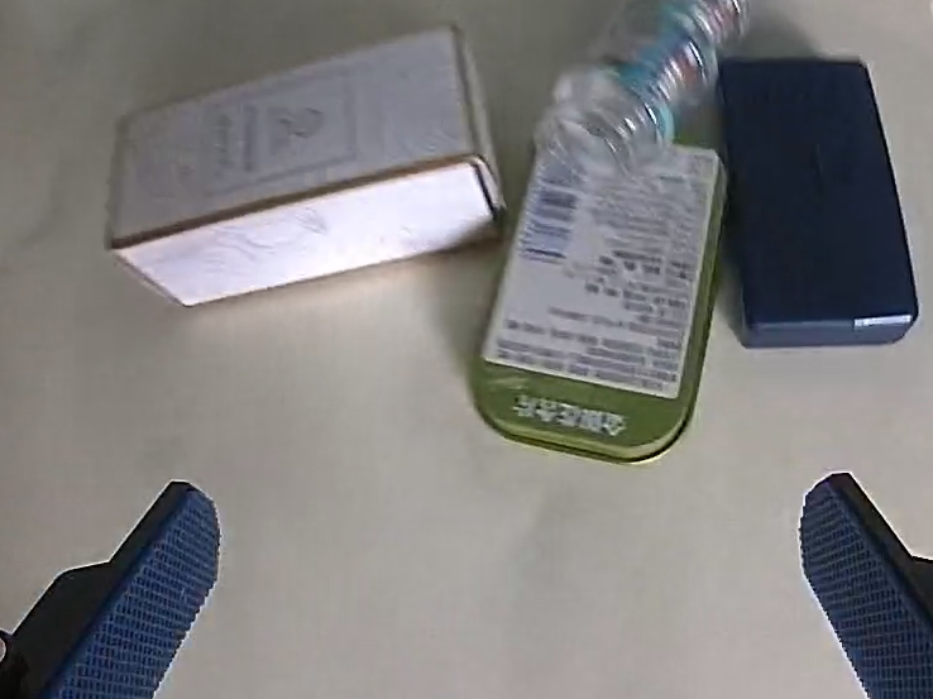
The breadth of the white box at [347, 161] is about 6 centimetres.
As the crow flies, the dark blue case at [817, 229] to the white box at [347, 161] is 13 centimetres.
